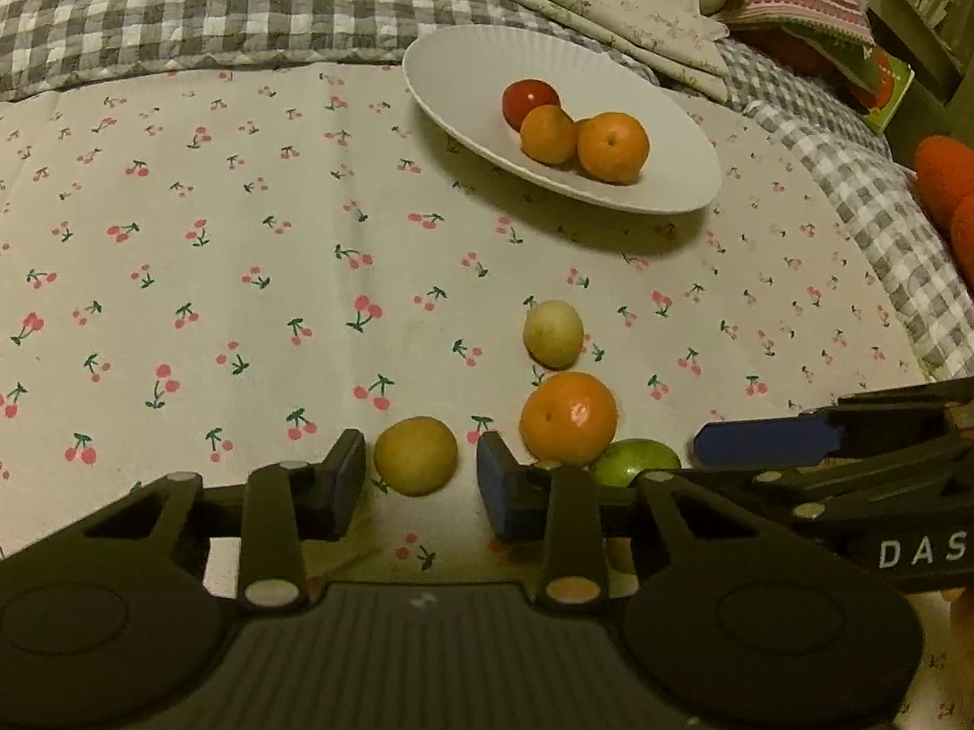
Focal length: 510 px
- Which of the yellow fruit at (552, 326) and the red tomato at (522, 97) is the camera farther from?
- The red tomato is deeper.
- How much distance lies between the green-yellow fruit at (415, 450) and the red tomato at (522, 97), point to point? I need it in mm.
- Close to 235mm.
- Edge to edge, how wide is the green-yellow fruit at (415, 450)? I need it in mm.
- Probably around 28mm.
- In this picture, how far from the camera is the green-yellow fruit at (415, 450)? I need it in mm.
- Roughly 157mm from the viewpoint.
